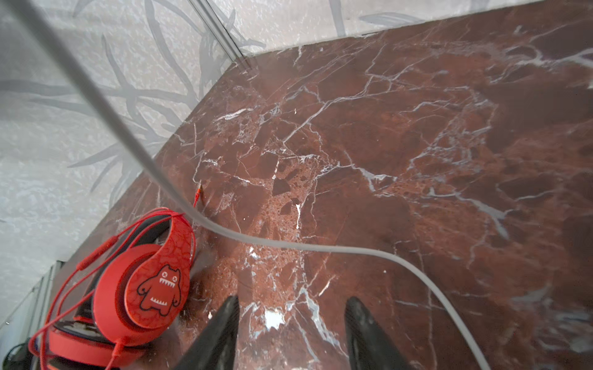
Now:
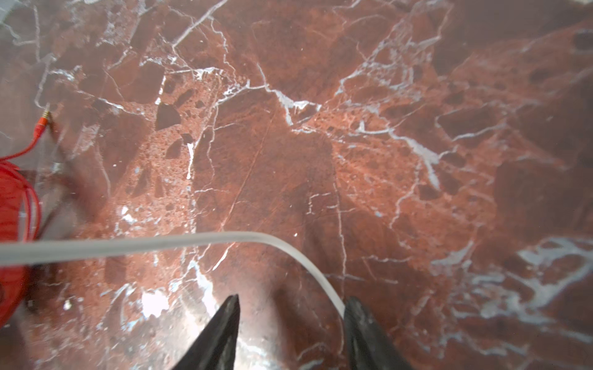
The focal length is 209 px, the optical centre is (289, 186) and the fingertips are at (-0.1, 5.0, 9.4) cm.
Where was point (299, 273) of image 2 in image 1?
[390, 302]
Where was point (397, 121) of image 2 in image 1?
[462, 187]
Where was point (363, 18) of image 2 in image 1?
[424, 118]
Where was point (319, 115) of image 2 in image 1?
[396, 184]
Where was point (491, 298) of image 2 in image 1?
[579, 334]
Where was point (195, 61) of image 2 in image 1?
[299, 151]
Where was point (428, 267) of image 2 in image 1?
[509, 303]
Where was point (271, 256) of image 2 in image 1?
[365, 287]
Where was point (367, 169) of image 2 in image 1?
[441, 223]
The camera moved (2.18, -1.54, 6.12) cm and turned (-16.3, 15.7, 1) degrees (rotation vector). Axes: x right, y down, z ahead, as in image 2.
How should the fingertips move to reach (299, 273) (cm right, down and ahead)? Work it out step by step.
In image 1: (390, 302)
Lens distortion: small
Corrected for the turn = (390, 302) rotated by (16.3, -15.7, -1) degrees = (321, 226)
Parallax in y = 226 - 273 = -47 px
Pixels from centre = 226 - 186 = 40 px
Depth = (focal length * move down - pixels from centre * move ahead) / parallax = (209 * (-1.54) - 40 * 6.12) / (-47) = (-321.86 - 244.8) / (-47) = -566.66 / (-47) = 12.1 cm
Right of the camera ~ 0.6 cm
Down from the camera ~ 4.7 cm
From the fingertips = (right, down, depth) - fingertips = (0.6, 4.7, 12.1) - (-0.1, 5.0, 9.4) = (0.7, -0.3, 2.7) cm
Is that point where the fingertips would close? no
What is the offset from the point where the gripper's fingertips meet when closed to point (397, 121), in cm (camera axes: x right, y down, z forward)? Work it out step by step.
In image 1: (462, 187)
Lens distortion: small
Corrected for the turn = (462, 187) rotated by (16.3, -15.7, -1) degrees = (385, 128)
Parallax in x = 385 - 397 = -12 px
Pixels from centre = 385 - 289 = 96 px
Depth = (focal length * move right - pixels from centre * move ahead) / parallax = (209 * 2.18 - 96 * 6.12) / (-12) = (455.62 - 587.52) / (-12) = -131.9 / (-12) = 11.0 cm
Right of the camera ~ 5.7 cm
Down from the camera ~ -3.2 cm
From the fingertips = (right, down, depth) - fingertips = (5.7, -3.2, 11.0) - (-0.1, 5.0, 9.4) = (5.8, -8.2, 1.6) cm
Is that point where the fingertips would close? no
